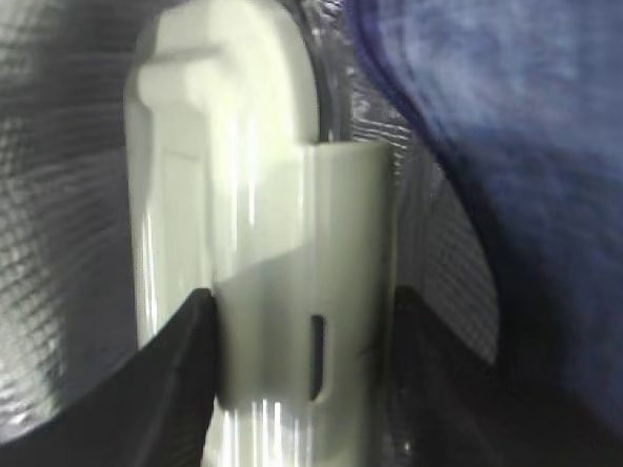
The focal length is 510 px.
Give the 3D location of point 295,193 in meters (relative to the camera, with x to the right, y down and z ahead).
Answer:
(-0.003, -0.007, 0.092)

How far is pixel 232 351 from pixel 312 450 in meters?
0.02

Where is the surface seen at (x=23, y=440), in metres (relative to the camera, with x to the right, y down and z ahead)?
(-0.036, 0.026, 0.065)

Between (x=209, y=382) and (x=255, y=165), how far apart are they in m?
0.04

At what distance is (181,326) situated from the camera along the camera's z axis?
95mm

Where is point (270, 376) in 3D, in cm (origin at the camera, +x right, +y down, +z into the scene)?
(-0.8, 2.8, 10.2)

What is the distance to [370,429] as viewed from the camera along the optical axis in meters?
0.10

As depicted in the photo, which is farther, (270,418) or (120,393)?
(270,418)

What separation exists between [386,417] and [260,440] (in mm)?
26

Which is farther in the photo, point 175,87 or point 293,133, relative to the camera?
point 175,87

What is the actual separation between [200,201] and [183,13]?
0.141 ft

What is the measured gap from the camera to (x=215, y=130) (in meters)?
0.10

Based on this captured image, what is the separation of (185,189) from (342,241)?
0.04 m

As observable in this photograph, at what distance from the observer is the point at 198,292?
10.9 centimetres

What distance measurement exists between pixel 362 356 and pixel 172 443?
0.04 m

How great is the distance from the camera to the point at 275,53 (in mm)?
90

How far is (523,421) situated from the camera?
0.07 metres

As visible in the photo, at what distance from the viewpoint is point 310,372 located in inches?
3.82

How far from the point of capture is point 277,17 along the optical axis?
9.2 cm

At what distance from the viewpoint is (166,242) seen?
13.1 centimetres
